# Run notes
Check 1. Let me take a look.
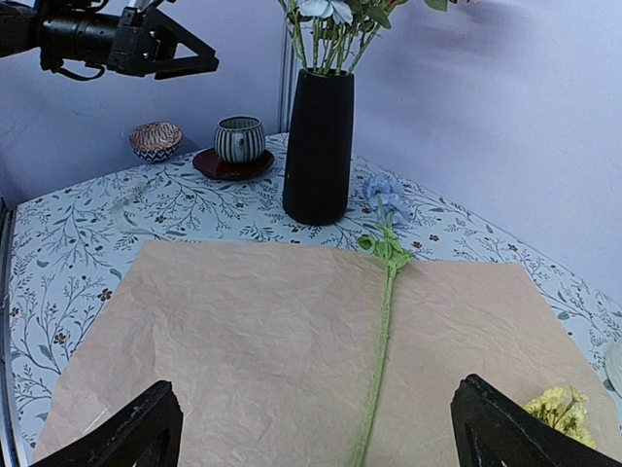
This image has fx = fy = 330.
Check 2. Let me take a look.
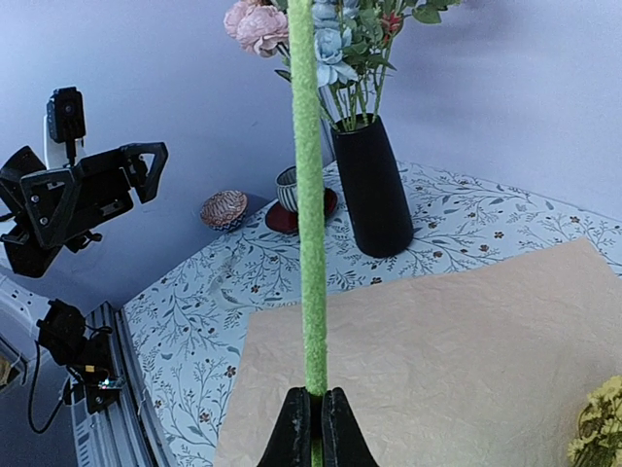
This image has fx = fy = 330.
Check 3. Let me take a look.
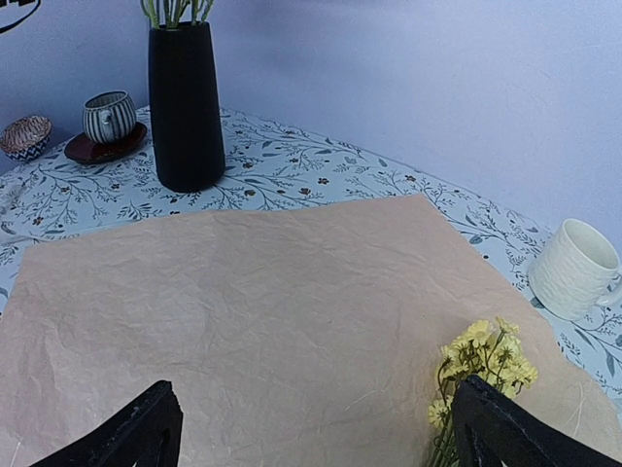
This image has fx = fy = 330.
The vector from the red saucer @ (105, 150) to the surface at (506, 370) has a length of 0.62 metres.
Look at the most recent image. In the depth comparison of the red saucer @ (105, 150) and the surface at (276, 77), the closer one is the red saucer @ (105, 150).
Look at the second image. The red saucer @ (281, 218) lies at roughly 0.69 metres from the camera.
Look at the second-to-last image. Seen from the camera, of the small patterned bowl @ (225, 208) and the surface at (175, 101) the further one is the small patterned bowl @ (225, 208).
